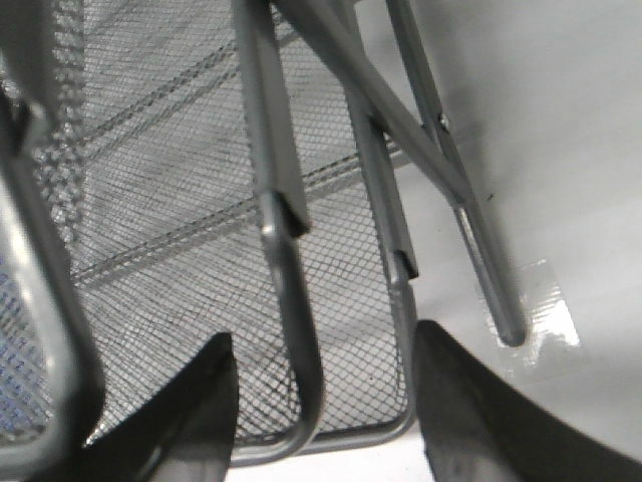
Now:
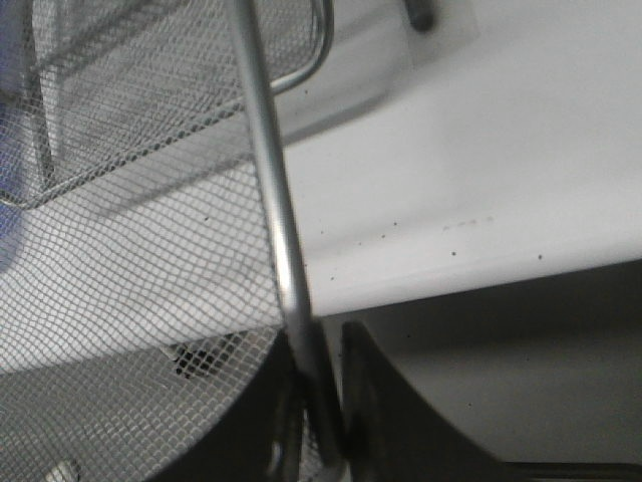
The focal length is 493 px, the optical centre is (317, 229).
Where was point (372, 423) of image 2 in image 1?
on the gripper
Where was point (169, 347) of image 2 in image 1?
out of view
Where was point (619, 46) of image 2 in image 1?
out of view
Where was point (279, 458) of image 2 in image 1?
on the gripper
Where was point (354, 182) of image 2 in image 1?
out of view
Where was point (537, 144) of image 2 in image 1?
out of view
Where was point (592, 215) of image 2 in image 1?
out of view
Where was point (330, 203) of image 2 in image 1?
out of view
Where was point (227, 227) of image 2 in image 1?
out of view
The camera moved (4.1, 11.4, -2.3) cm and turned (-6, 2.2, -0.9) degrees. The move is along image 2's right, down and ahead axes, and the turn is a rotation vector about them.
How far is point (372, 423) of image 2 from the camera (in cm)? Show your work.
Match in image 1: it moves with the camera, so can't triangulate
Depth by eye ≈ 7.3 cm
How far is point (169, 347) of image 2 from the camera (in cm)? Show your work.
Match in image 1: out of view, so can't triangulate
Depth by eye ≈ 29.3 cm
